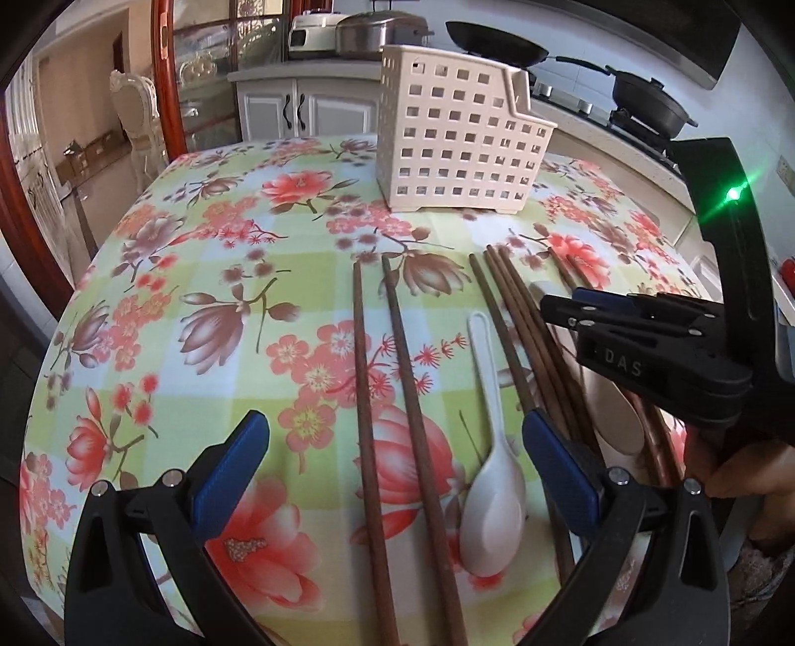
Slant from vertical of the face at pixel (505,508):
76°
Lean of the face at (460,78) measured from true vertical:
1°
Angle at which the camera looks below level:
52°
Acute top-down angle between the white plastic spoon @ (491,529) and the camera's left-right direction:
84°
